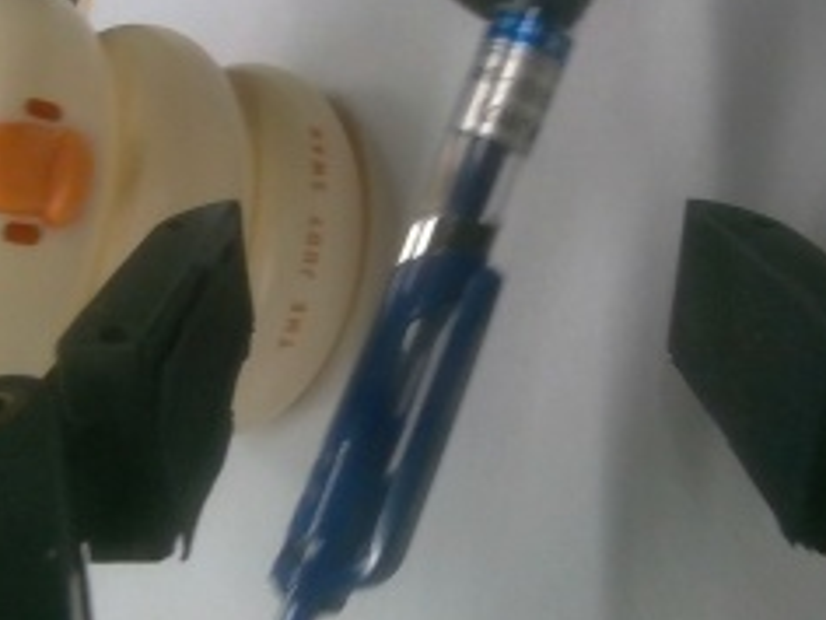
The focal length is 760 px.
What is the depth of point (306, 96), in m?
0.196
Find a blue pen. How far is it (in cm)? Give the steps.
Location: (365, 495)
Edge pixels: (381, 299), (479, 337)
Apparent span = √((479 − 381)² + (337 − 299)²) = 105 px
Real span ≈ 1.4 cm
Distance from the camera = focal length × real span / apparent span = 760 × 1.4 / 105 = 10.1 cm
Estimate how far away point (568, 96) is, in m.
0.155
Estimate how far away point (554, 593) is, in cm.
13.5
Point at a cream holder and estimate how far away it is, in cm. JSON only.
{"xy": [64, 131], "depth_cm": 13.8}
